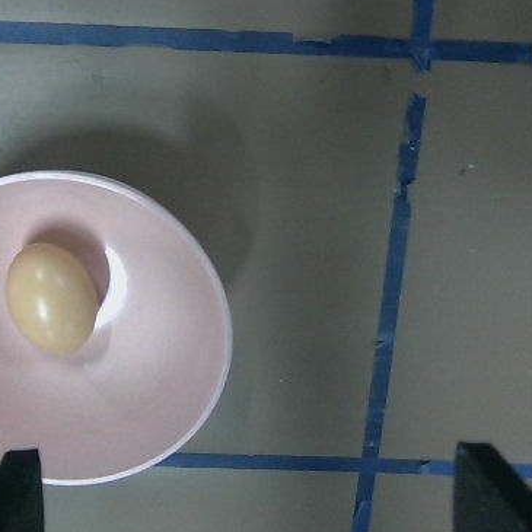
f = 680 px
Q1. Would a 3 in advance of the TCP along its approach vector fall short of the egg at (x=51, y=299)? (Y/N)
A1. Y

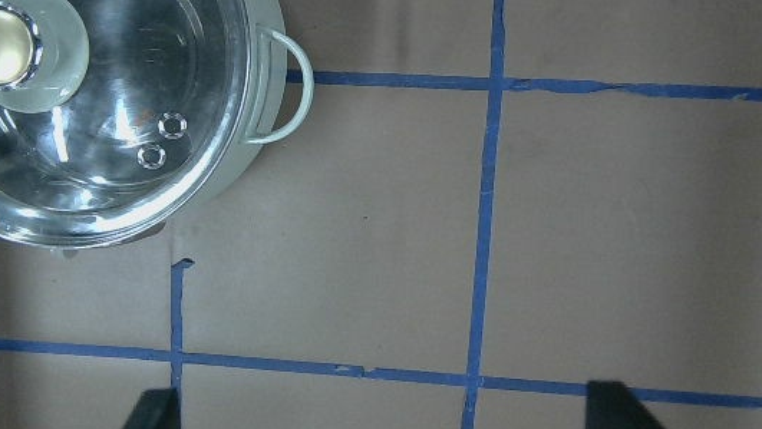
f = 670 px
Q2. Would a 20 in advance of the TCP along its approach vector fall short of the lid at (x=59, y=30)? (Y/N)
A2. N

